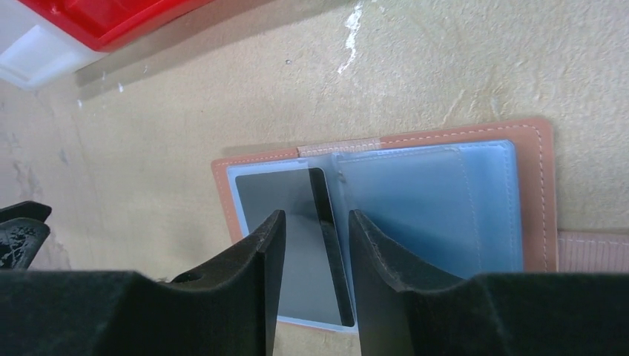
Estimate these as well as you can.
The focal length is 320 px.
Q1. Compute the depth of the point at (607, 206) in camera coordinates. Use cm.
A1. About 10.3 centimeters

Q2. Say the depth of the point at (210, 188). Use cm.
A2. About 20.8 centimeters

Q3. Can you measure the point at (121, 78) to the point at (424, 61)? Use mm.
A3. About 213 millimeters

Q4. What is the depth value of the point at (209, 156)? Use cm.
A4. About 20.0 centimeters

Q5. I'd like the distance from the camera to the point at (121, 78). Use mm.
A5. About 227 millimeters

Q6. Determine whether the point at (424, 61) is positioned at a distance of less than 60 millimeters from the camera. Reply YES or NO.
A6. NO

